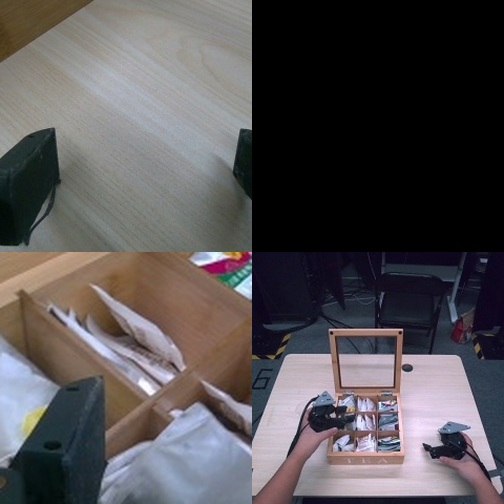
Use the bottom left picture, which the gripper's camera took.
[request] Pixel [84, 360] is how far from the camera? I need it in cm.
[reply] 16.1 cm
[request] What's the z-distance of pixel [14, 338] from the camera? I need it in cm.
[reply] 18.1 cm
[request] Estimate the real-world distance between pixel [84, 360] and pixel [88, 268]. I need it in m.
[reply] 0.051 m
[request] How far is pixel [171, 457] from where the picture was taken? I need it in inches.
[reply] 4.4 in
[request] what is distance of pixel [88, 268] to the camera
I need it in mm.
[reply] 191 mm
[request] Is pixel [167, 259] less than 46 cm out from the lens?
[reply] yes
